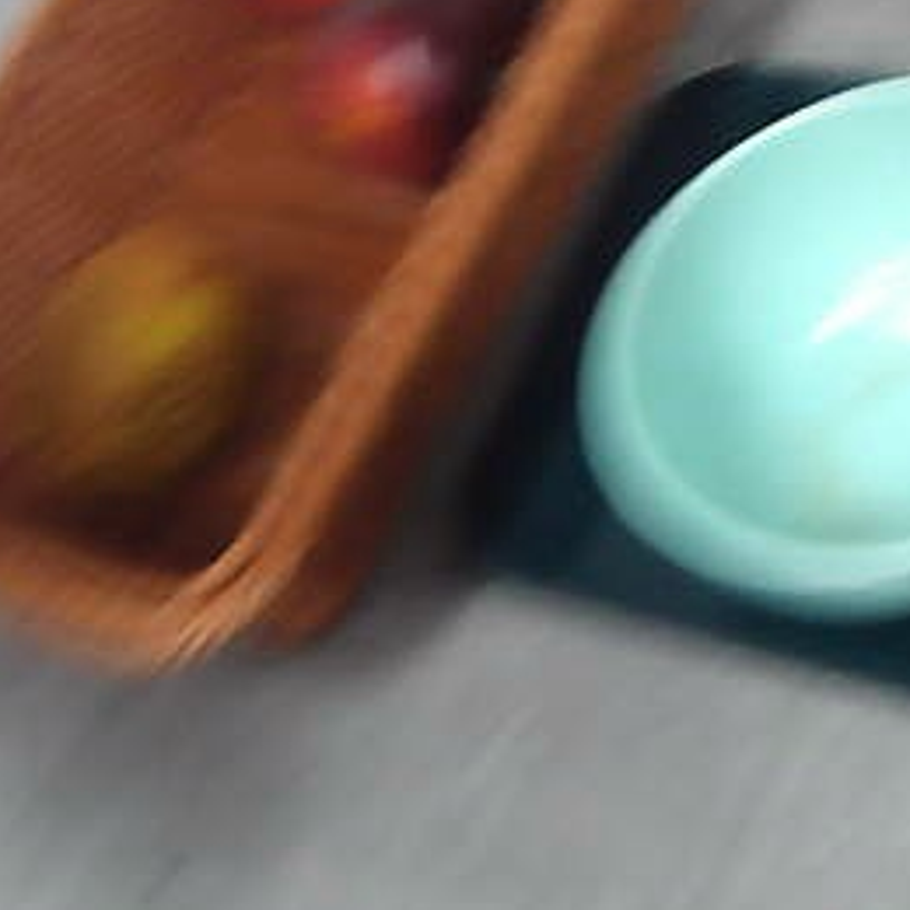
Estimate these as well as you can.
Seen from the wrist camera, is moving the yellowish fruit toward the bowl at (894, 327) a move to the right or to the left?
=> right
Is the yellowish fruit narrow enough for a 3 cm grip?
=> nope
